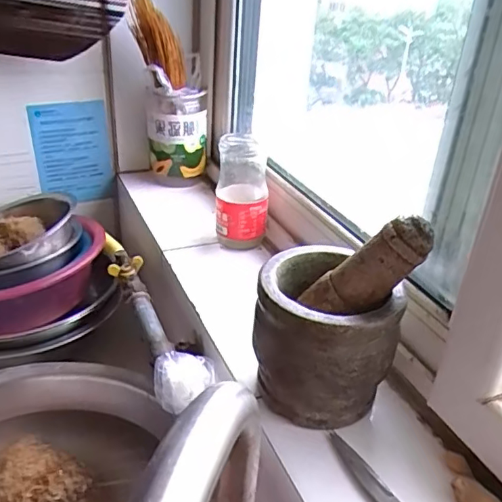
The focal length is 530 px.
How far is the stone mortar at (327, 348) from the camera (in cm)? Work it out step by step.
Opposite edges: (328, 245), (328, 429)
Physical size ≈ 14.0 cm
Size in the image = 429 - 245 = 184 px
Depth = focal length · physical size / size in the image = 530 · 14.0 / 184 = 40.3 cm
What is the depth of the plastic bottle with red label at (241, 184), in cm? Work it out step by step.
Opposite edges: (241, 133), (241, 249)
Physical size ≈ 13.3 cm
Size in the image = 249 - 133 = 116 px
Depth = focal length · physical size / size in the image = 530 · 13.3 / 116 = 60.8 cm
